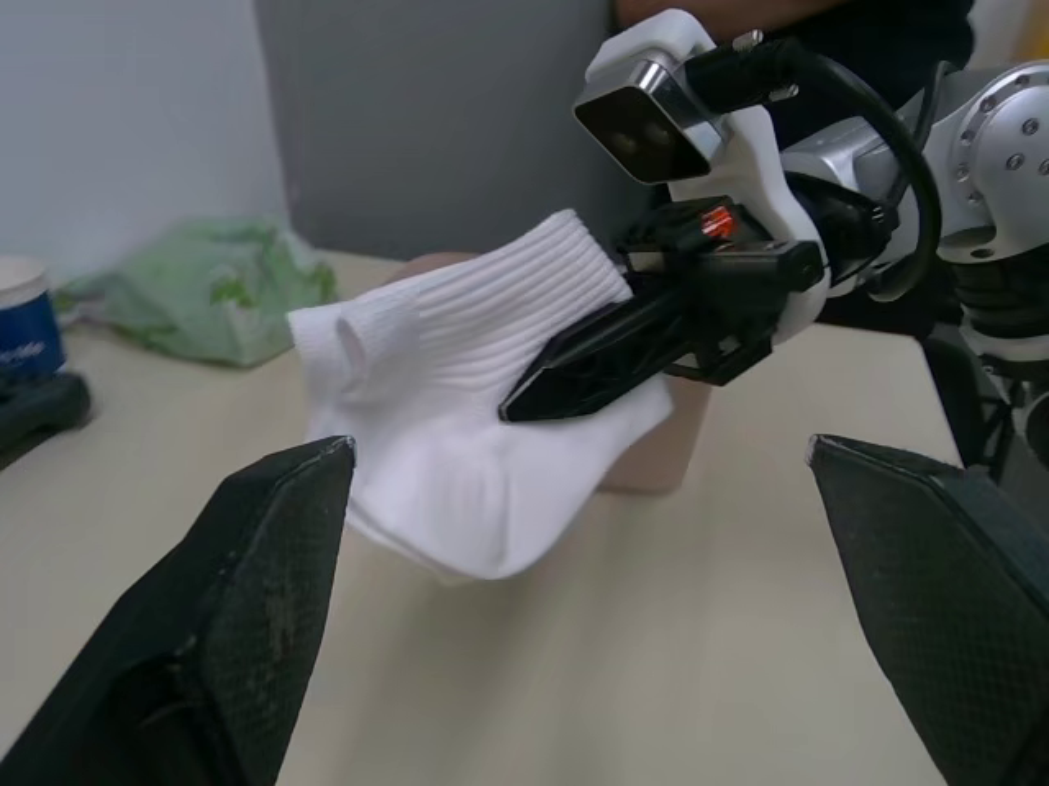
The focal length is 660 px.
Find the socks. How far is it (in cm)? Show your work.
Pixel: (458, 428)
Opposite edges: (433, 270), (541, 553)
Apparent span = sqrt((541 - 433)**2 + (553 - 270)**2) = 303 px
Actual span ~ 8.7 cm
Distance = focal length * actual span / apparent span = 660 * 8.7 / 303 = 19.0 cm
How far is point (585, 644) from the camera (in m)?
0.329
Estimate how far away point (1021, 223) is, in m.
0.239
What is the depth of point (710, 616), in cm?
34.2
